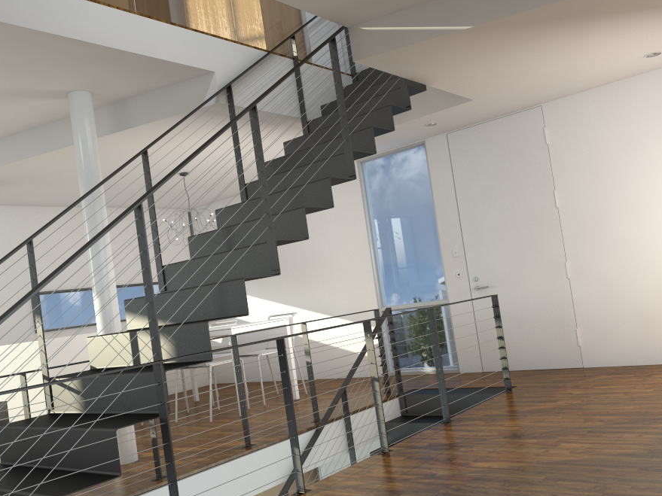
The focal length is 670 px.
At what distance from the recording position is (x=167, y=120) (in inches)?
179

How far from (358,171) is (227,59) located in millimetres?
2579

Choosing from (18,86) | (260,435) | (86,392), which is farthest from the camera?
(260,435)

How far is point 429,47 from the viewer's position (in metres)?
3.90

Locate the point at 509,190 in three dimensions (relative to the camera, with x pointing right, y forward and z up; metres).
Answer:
(1.54, 5.80, 0.49)

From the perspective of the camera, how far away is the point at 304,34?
5.29 meters

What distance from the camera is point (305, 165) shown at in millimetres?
4010

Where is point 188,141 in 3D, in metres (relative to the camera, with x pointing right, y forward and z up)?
(-1.10, 5.16, 0.82)

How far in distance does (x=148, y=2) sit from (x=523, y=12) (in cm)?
220

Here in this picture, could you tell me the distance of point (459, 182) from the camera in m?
6.08

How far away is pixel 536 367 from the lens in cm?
569

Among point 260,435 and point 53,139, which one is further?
point 53,139

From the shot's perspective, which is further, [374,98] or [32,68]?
[374,98]

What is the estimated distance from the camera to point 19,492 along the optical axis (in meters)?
2.30

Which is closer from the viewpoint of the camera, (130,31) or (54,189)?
(130,31)

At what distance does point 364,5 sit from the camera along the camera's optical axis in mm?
3684

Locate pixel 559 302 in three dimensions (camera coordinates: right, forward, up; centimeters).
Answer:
(189, 556, -45)

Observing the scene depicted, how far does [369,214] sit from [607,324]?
2.50 metres

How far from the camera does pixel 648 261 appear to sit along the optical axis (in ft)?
16.9

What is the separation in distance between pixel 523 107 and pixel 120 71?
327cm

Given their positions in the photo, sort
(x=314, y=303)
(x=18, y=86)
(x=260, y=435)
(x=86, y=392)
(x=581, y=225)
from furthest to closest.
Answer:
(x=314, y=303) > (x=581, y=225) > (x=260, y=435) > (x=18, y=86) > (x=86, y=392)

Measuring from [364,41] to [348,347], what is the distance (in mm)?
3745

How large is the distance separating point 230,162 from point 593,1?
3427 millimetres
